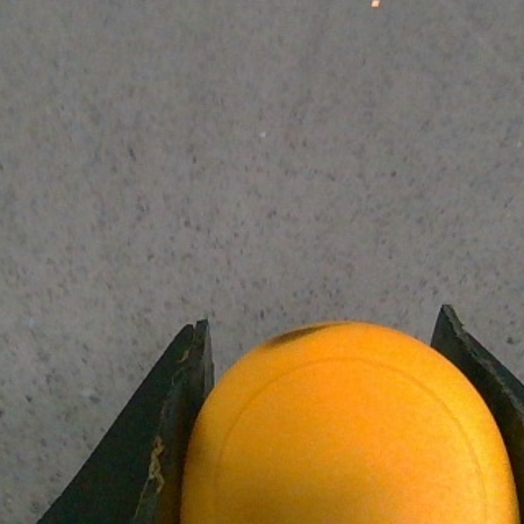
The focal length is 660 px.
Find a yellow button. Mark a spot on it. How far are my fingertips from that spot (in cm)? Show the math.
Where the fingertips would meet: at (308, 337), depth ≈ 10.2 cm
Yellow button: at (347, 460), depth ≈ 7.3 cm
Forward = object depth - fingertip depth = 7.3 - 10.2 = -2.9 cm
Right of the fingertips ≈ 0.2 cm
Down from the fingertips ≈ 0.8 cm
Straight-line distance = √(forward² + right² + down²) = √((-2.9)² + 0.2² + 0.8²) = 3.0 cm
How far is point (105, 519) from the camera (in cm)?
6.3
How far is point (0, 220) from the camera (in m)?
0.278
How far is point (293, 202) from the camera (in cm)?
30.5
